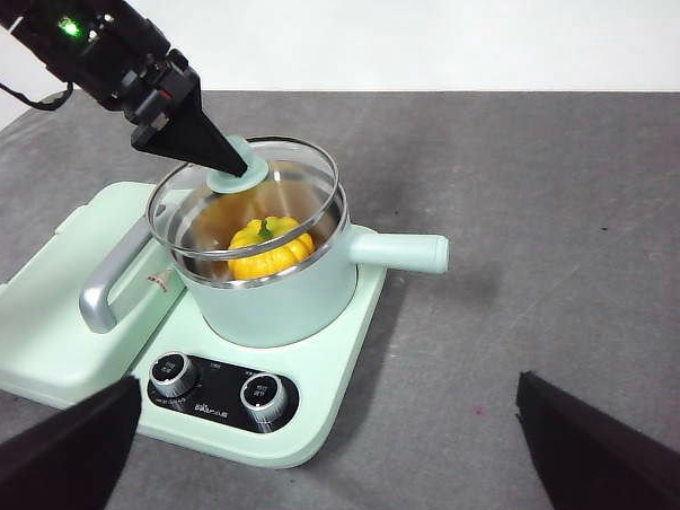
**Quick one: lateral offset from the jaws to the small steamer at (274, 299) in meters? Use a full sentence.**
The off-center distance of the small steamer at (274, 299) from the gripper centerline is 0.043 m left.

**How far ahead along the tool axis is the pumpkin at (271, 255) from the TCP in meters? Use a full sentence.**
The gripper's remaining advance to be level with the pumpkin at (271, 255) is 0.265 m.

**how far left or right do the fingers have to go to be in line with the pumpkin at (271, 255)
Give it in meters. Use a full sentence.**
The arm's lateral step to align the jaws with the pumpkin at (271, 255) is 0.044 m left.

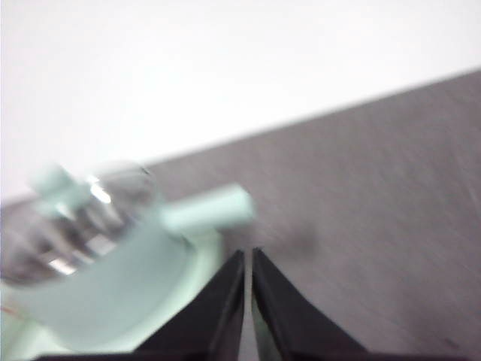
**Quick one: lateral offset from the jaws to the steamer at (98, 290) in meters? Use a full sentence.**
The off-center distance of the steamer at (98, 290) from the gripper centerline is 0.119 m left.

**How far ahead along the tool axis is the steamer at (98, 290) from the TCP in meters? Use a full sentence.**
The gripper's remaining advance to be level with the steamer at (98, 290) is 0.118 m.

